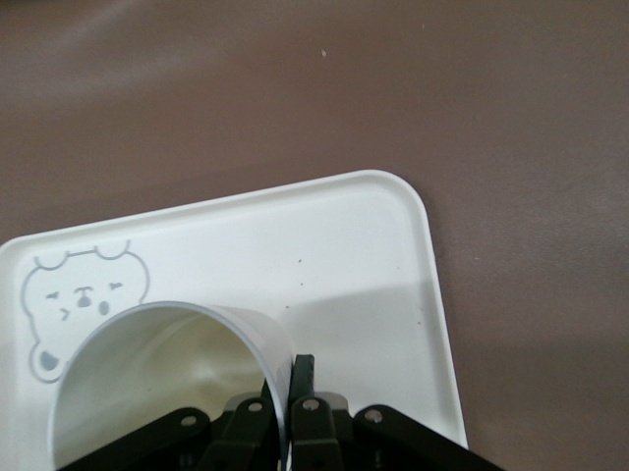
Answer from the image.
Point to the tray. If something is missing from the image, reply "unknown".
(344, 255)
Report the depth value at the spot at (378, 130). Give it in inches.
Approximately 9.4 inches
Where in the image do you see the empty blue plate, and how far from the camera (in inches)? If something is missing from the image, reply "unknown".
unknown
